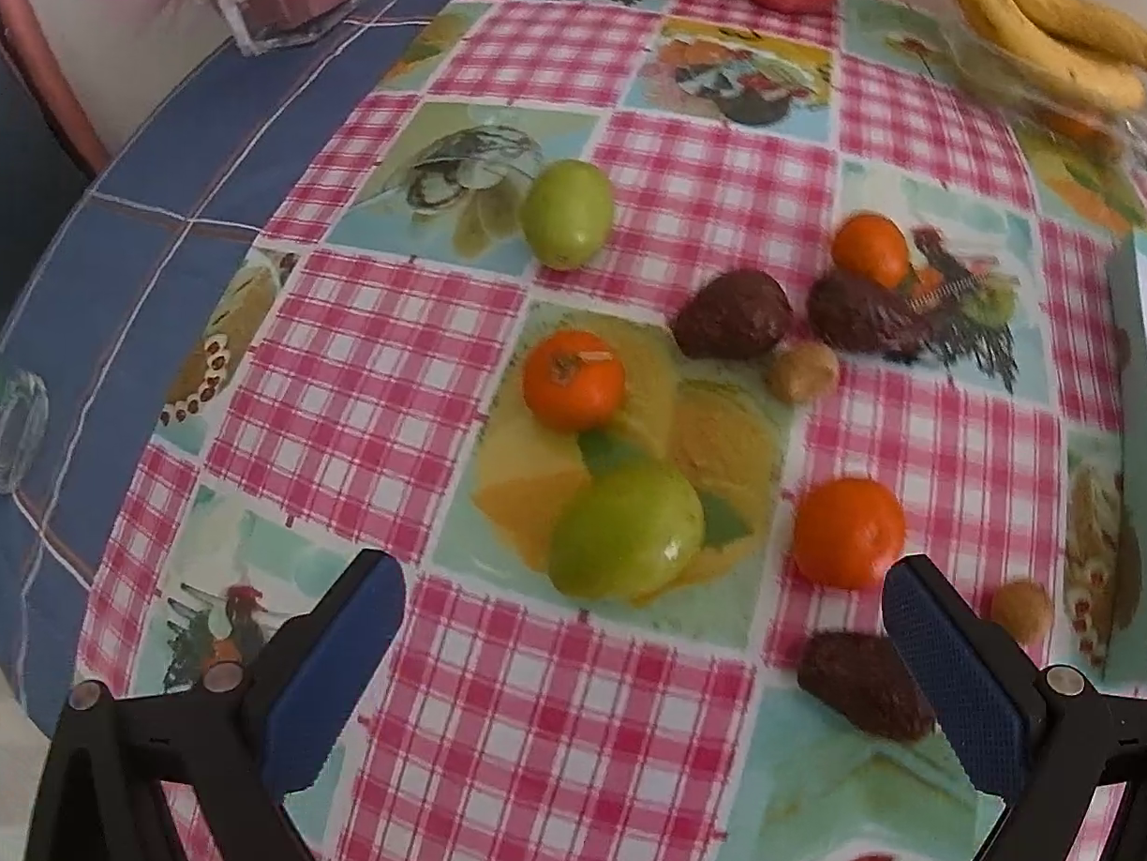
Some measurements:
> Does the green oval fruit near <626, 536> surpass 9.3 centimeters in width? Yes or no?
no
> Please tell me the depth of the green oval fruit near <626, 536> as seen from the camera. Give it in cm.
16.3 centimeters
